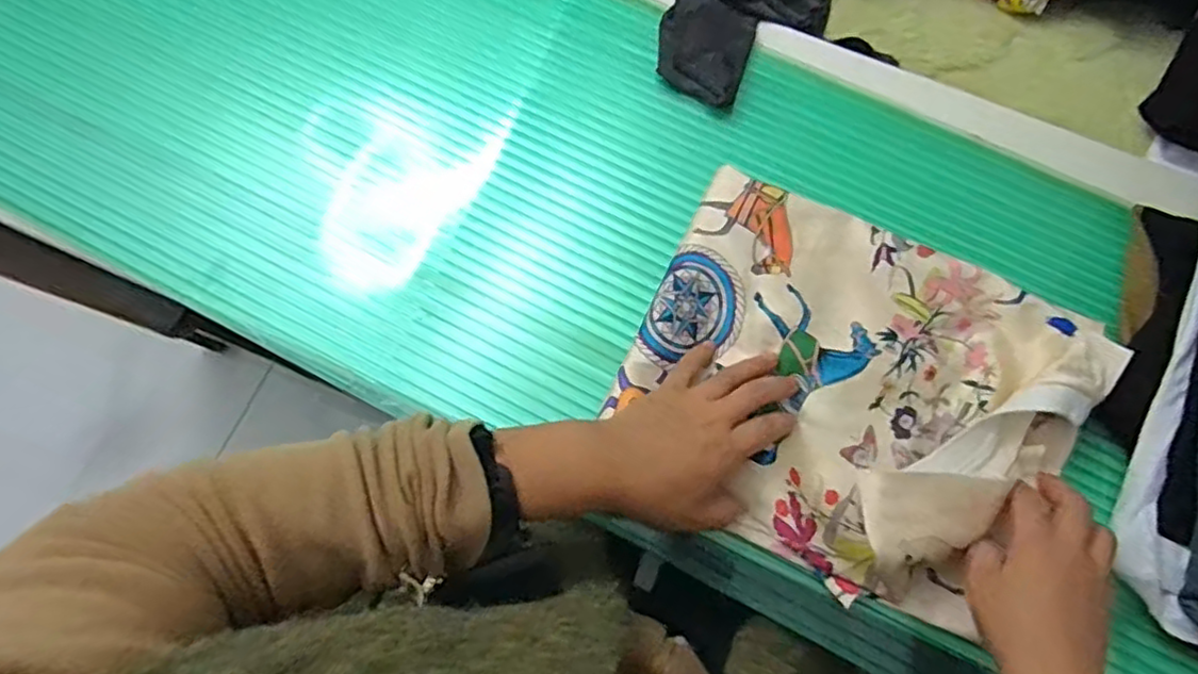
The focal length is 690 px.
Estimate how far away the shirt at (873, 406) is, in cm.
48.0
